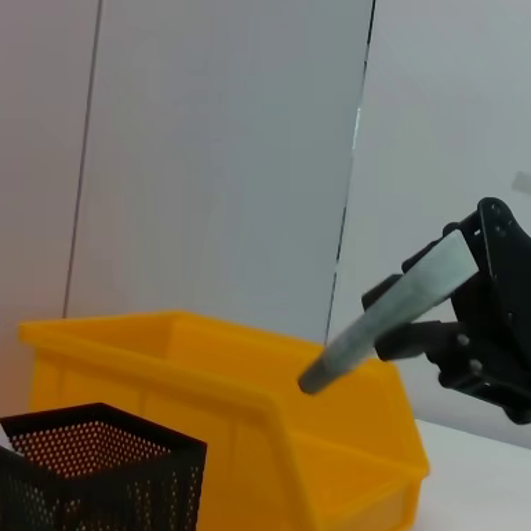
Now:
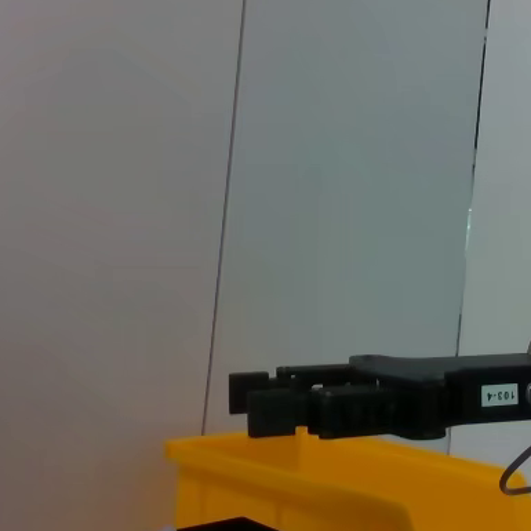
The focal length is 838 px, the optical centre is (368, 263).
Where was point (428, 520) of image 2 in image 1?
[298, 409]
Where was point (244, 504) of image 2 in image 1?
[106, 389]
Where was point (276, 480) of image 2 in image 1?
[140, 366]
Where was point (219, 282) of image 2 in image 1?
[85, 156]
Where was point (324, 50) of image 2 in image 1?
out of view
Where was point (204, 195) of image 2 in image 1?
[68, 57]
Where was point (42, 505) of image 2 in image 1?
out of view
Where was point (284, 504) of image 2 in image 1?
[148, 390]
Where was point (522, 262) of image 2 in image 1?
[408, 158]
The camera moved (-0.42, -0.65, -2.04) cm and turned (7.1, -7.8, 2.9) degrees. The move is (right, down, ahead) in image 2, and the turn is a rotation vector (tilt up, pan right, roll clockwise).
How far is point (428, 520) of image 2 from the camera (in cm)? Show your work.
Same point in image 1: (298, 409)
Lens distortion: small
Without the rotation = (298, 409) rotated by (-7.1, 7.8, -2.9) degrees = (422, 519)
Shift in x = 422 - 428 = -6 px, too small to triangulate
Depth ≈ 57.4 cm
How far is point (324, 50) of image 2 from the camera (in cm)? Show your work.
Same point in image 1: out of view, so can't triangulate
Depth ≈ 71.8 cm
